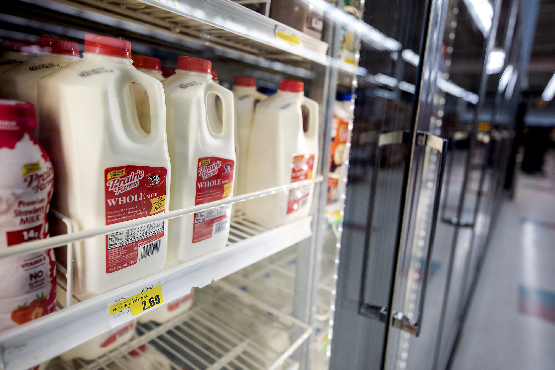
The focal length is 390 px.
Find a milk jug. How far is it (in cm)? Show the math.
Location: (107, 163)
Edges: (91, 34), (123, 283)
Span in the image = √((123 - 91)² + (283 - 34)²) = 251 px
Physical span ≈ 23.0 cm
Depth = focal length × physical span / span in the image = 390 × 23.0 / 251 = 35.7 cm
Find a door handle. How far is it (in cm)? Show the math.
Location: (413, 208)
Edges: (393, 325), (426, 132)
Span in the image = √((426 - 393)² + (325 - 132)²) = 196 px
Physical span ≈ 28.5 cm
Depth = focal length × physical span / span in the image = 390 × 28.5 / 196 = 56.7 cm
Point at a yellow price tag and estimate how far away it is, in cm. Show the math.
Location: (140, 301)
Edges: (110, 312), (161, 294)
Span in the image = √((161 - 110)² + (312 - 294)²) = 54 px
Physical span ≈ 5.3 cm
Depth = focal length × physical span / span in the image = 390 × 5.3 / 54 = 38.3 cm
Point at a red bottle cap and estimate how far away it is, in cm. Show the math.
Location: (107, 46)
Edges: (85, 41), (130, 50)
Span in the image = √((130 - 85)² + (50 - 41)²) = 46 px
Physical span ≈ 4.3 cm
Depth = focal length × physical span / span in the image = 390 × 4.3 / 46 = 36.5 cm
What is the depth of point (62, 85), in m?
0.34
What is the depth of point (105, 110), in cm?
34.4
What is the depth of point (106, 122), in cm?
34.5
